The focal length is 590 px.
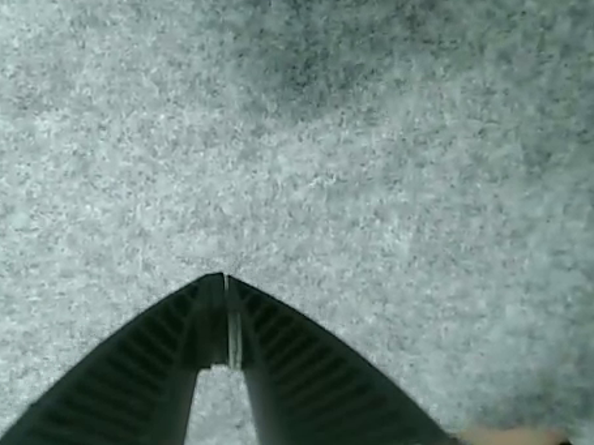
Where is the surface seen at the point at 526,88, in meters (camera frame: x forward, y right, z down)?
(0.169, 0.065, -0.038)

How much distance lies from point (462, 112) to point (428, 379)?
93 mm

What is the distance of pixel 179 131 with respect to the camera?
0.17m

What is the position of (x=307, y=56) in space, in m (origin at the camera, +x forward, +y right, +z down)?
(0.160, 0.003, -0.045)

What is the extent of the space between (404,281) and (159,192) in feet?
0.27

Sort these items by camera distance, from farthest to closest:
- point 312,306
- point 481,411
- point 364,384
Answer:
point 481,411
point 312,306
point 364,384

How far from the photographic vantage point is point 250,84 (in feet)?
0.53

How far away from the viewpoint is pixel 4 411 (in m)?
0.21

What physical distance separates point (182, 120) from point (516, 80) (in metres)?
0.10

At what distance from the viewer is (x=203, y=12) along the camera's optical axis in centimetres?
15.2

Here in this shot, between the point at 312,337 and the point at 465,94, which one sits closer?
the point at 312,337

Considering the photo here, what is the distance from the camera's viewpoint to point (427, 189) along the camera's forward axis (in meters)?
0.18

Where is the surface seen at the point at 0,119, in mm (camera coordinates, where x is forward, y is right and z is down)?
(160, -83, -29)

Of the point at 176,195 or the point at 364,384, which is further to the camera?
the point at 176,195

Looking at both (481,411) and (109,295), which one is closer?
(109,295)

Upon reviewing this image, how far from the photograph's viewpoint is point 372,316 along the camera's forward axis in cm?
19.7

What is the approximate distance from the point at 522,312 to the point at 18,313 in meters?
0.17

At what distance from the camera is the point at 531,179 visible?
18.2cm

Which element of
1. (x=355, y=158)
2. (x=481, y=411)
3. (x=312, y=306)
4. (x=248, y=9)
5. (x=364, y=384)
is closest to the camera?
(x=364, y=384)

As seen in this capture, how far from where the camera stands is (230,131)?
0.548 ft

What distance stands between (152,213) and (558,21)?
0.414 ft

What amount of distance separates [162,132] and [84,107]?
0.02 m

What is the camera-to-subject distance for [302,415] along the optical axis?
92 millimetres
